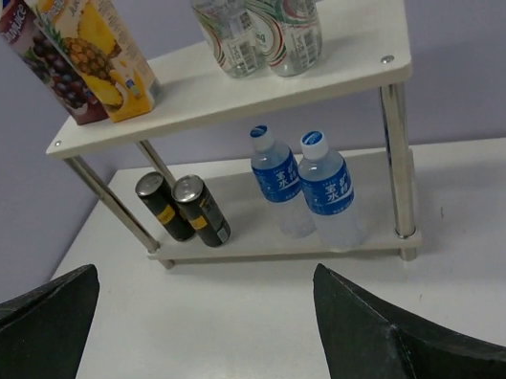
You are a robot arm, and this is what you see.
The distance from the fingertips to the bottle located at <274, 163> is 0.39 metres.
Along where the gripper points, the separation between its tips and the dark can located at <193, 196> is 0.33 metres.
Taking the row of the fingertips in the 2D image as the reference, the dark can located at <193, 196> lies above it.
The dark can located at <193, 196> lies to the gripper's left.
